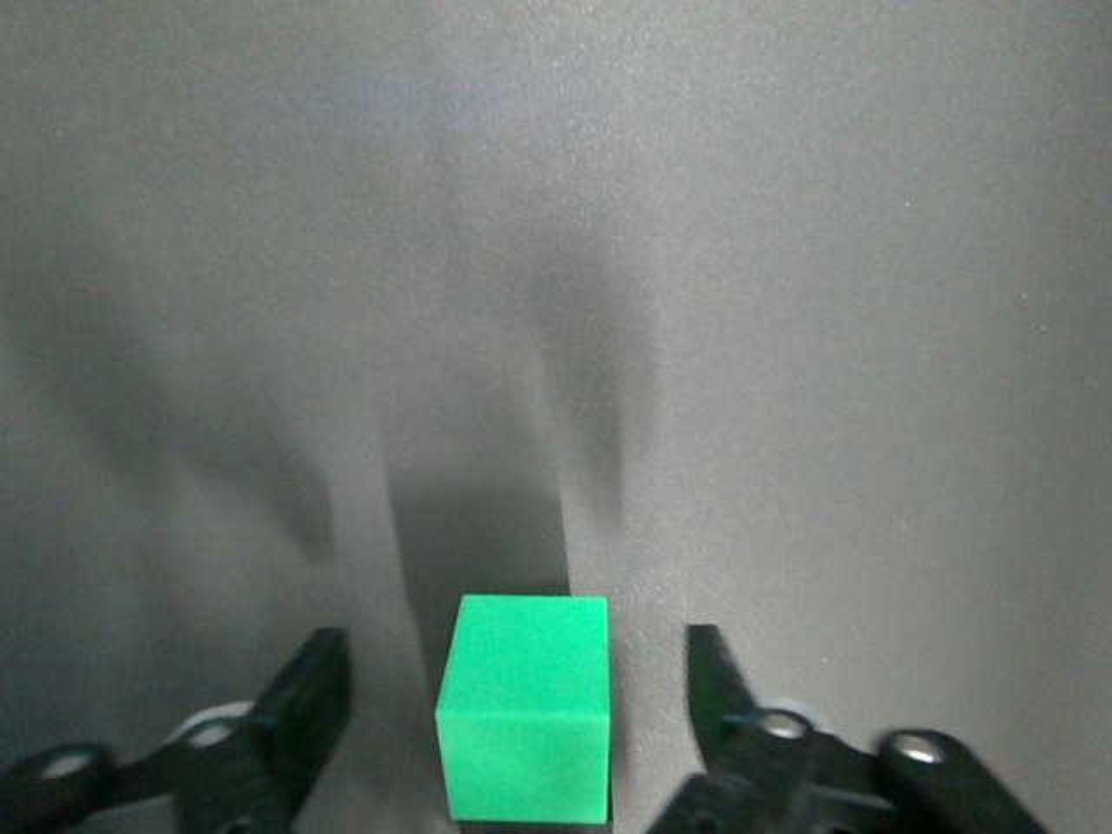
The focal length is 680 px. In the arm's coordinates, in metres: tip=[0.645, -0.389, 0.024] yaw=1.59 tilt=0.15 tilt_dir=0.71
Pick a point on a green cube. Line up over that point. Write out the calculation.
Green cube: pixel (525, 704)
Spot straight below the gripper: (519, 679)
Gap right in the image ≈ 0.000 m
Gap up in the image ≈ 0.018 m (measured parallel to the ground, though from here the point appears below the landing spot)
Image right, in the arm's axes = (cos(yaw), sin(yaw)) = (cos(1.59), sin(1.59)) = (-0.019, 1.000)
Image up, in the arm's axes = (-sin(yaw), cos(yaw)) = (-1.000, -0.019)
Move = gap right × image right + gap up × image up = 0.000 × (-0.019, 1.000) + 0.018 × (-1.000, -0.019) = (-0.018, 0.000) m
New position = tip + move = (0.645, -0.389) + (-0.018, 0.000) = (0.627, -0.389) m
Length of the move = √((-0.018)² + 0.000²) = 0.018 m
Lined up to begin with (within 0.02 m)? 0.018 < 0.02, so yes
